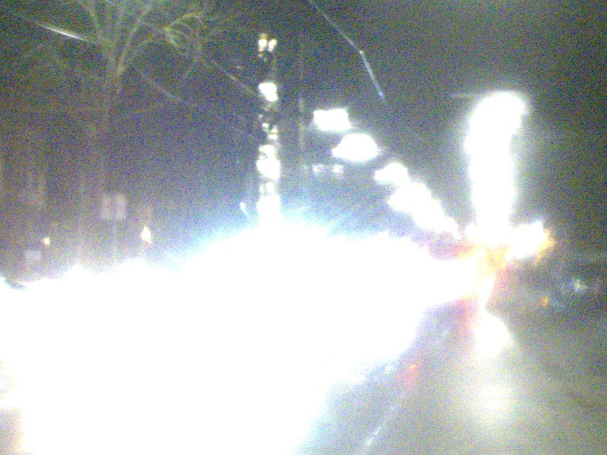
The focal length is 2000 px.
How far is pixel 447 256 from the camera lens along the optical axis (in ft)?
184

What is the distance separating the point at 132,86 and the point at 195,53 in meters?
2.78

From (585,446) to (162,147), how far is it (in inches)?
2271

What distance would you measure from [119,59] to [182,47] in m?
2.29

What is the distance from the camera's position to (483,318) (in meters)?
56.0

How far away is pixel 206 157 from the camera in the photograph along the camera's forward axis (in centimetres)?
7411

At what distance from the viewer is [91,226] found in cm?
5606

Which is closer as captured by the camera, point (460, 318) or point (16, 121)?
point (16, 121)

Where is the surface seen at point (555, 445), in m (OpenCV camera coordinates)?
(2.12, 1.82, 16.75)

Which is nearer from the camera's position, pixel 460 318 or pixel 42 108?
pixel 42 108

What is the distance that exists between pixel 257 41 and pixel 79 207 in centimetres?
746

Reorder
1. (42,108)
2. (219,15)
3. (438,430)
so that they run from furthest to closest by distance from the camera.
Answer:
(219,15)
(42,108)
(438,430)

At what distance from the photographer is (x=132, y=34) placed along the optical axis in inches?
2170

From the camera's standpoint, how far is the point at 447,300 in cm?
5613

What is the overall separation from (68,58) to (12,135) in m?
2.29

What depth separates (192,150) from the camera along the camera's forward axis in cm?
7340

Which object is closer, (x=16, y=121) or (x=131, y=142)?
(x=16, y=121)

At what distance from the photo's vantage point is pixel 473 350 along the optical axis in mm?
56043

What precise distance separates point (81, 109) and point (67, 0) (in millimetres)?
2610

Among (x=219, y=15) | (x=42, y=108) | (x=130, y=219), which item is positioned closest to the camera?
(x=42, y=108)

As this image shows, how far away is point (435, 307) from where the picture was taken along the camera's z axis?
5614cm

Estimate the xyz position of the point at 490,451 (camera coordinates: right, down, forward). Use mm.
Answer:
(1523, 1815, 16264)

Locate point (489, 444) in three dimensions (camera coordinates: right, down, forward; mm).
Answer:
(1572, 1822, 16879)
